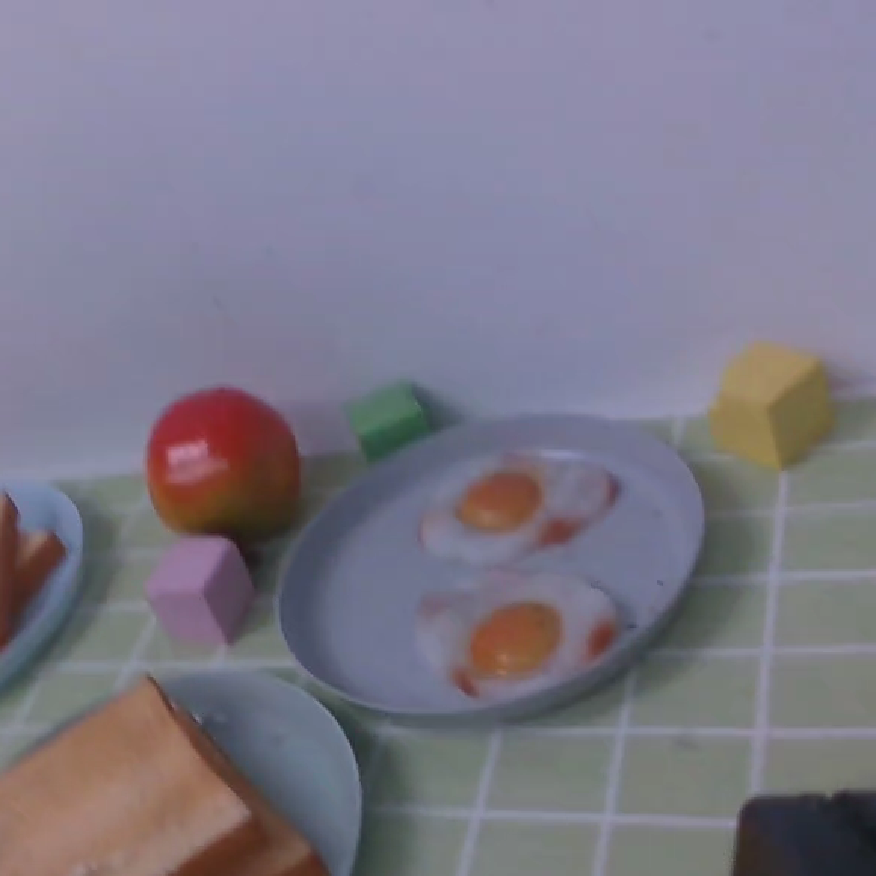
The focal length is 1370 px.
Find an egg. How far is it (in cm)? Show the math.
Position in the image: (511, 632)
Endpoints: (428, 662), (609, 598)
Span in the image = √((609 − 428)² + (662 − 598)²) = 192 px
True span ≈ 7.8 cm
Depth = focal length × true span ÷ span in the image = 1370 × 7.8 ÷ 192 = 55.7 cm
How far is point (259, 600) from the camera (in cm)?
65.6
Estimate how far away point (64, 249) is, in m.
0.70
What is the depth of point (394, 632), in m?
0.60
